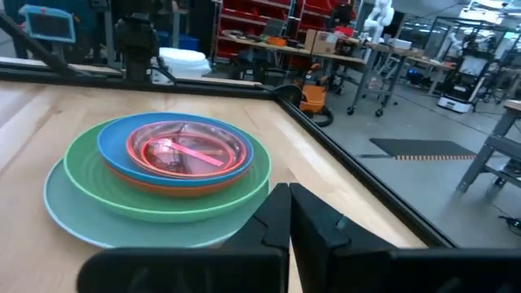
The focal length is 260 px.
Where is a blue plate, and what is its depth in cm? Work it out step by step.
Location: (116, 131)
Edges: (98, 146), (253, 152)
Apparent size = √((253 − 98)² + (152 − 146)²) = 155 px
True size ≈ 18.4 cm
Distance from the camera = focal length × true size ÷ apparent size = 260 × 18.4 ÷ 155 = 30.9 cm
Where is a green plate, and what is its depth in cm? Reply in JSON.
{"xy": [85, 170], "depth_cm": 29.7}
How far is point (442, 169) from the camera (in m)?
2.461
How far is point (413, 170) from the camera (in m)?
2.342
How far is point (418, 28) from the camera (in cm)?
462.3
